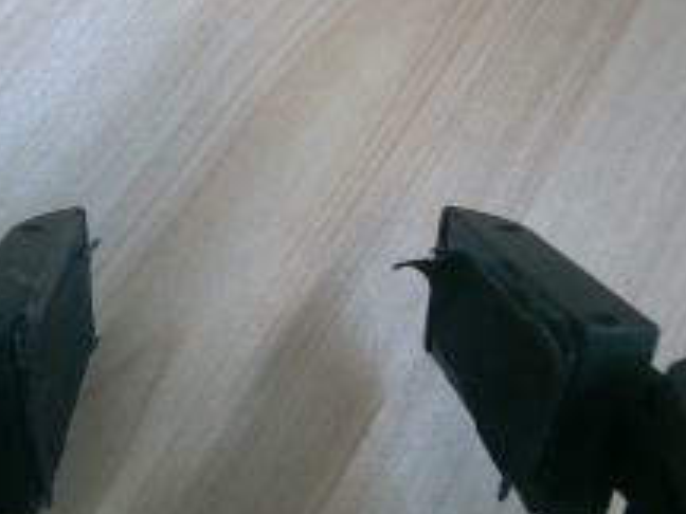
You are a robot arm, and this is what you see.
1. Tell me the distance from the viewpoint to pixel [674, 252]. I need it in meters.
Depth: 0.145 m.
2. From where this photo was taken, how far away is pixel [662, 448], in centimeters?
Close to 7.3 cm.
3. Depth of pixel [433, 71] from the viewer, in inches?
I'd estimate 5.6 in.
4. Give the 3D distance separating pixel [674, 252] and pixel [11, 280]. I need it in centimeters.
roughly 12.2 cm
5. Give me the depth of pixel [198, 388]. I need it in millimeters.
The camera is 112 mm from pixel [198, 388].
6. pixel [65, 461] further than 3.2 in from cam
Yes.
